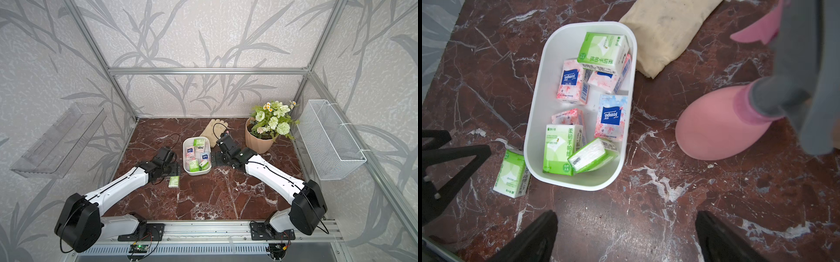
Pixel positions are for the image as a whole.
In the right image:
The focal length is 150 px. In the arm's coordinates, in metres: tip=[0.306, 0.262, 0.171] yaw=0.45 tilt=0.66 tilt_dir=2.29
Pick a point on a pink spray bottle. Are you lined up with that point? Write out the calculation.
Pink spray bottle: at (716, 122)
Spot straight below the gripper: (646, 180)
Error right in the picture ≈ 0.075 m
Error up in the picture ≈ 0.066 m
Picture right, in the arm's axes = (cos(yaw), sin(yaw)) = (cos(0.45), sin(0.45)) = (0.900, 0.435)
Picture up, in the arm's axes = (-sin(yaw), cos(yaw)) = (-0.435, 0.900)
Move = error right × picture right + error up × picture up = 0.075 × (0.900, 0.435) + 0.066 × (-0.435, 0.900) = (0.039, 0.092) m
Target = tip + move = (0.306, 0.262) + (0.039, 0.092) = (0.345, 0.354) m
Distance to move = √(0.039² + 0.092²) = 0.100 m
Lined up (within 0.02 m)? 0.100 ≥ 0.02, so no
